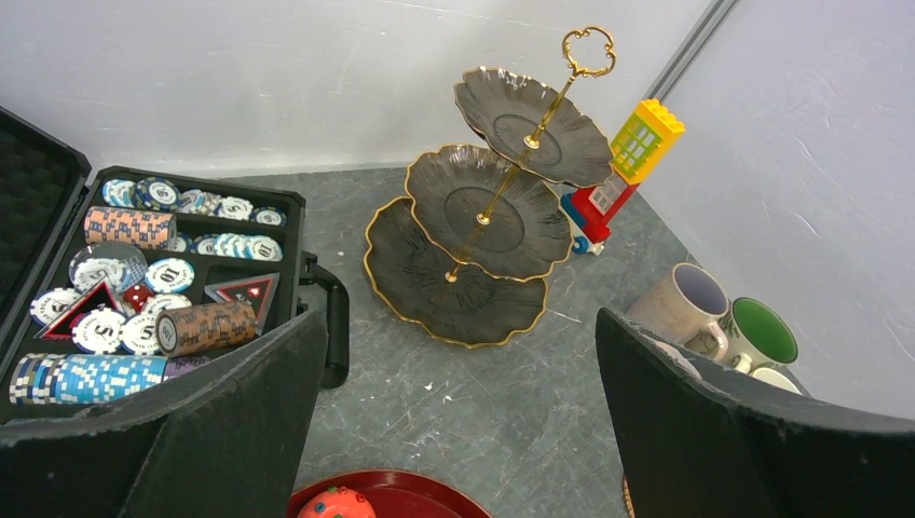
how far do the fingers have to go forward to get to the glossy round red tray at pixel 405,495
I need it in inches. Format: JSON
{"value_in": 1.0}
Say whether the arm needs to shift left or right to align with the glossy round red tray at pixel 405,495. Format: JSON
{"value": "left"}
